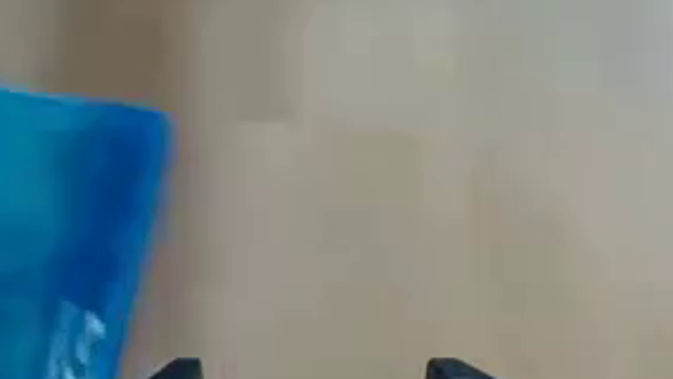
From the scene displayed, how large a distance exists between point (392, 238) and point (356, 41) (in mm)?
64

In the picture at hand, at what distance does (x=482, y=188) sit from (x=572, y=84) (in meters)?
0.048

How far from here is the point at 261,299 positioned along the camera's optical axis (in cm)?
18.0

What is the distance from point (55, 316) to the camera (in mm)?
169

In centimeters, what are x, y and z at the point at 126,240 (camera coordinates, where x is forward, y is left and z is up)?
(18.2, 5.1, -1.2)

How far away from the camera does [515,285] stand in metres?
0.194

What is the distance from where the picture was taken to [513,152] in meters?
0.215

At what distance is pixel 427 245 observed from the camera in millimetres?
196

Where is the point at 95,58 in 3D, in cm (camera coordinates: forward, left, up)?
(20.9, 6.7, 3.6)

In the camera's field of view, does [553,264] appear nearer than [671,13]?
Yes

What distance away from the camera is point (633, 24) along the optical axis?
0.812 ft

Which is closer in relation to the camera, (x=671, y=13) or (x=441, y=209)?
(x=441, y=209)

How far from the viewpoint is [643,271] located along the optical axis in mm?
203

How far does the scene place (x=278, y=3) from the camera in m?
0.230

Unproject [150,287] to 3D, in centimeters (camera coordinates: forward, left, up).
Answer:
(17.7, 4.4, -2.3)

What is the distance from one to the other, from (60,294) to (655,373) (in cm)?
14.1

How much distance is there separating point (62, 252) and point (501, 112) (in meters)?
0.124

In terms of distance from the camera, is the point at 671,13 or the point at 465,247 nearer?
the point at 465,247

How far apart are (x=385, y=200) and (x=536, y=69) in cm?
6.6

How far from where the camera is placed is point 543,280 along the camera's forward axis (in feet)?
0.643

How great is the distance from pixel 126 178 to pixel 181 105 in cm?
2.7
